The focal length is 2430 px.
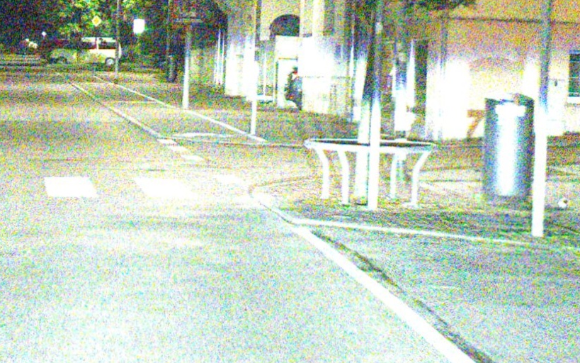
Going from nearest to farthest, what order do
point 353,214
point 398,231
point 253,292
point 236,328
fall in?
1. point 236,328
2. point 253,292
3. point 398,231
4. point 353,214

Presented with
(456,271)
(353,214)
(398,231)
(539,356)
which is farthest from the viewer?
(353,214)

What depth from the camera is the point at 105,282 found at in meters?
15.5

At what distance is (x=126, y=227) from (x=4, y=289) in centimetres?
502

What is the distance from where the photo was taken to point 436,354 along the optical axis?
12377 millimetres

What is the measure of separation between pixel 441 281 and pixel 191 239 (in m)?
3.19

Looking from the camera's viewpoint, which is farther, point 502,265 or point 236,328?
point 502,265

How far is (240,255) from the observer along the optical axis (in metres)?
17.6

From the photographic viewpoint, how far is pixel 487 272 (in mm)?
17071

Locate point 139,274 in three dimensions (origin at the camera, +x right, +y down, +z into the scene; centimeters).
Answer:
(-100, 61, 1609)

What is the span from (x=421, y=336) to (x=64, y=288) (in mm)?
2880

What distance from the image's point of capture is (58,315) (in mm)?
13587

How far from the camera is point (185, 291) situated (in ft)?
49.3

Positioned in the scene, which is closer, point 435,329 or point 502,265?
point 435,329

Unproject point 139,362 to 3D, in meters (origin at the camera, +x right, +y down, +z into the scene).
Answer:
(-0.72, 0.86, 11.66)

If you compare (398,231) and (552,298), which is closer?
(552,298)

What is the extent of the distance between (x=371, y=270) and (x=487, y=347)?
437cm

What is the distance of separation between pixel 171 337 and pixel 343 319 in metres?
1.43

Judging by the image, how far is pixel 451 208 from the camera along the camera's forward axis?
22731mm

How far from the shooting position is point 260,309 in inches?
561

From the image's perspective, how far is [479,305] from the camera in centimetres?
1483

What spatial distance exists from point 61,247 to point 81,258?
806mm

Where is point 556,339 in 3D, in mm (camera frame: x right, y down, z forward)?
(1420, 839, 13079)
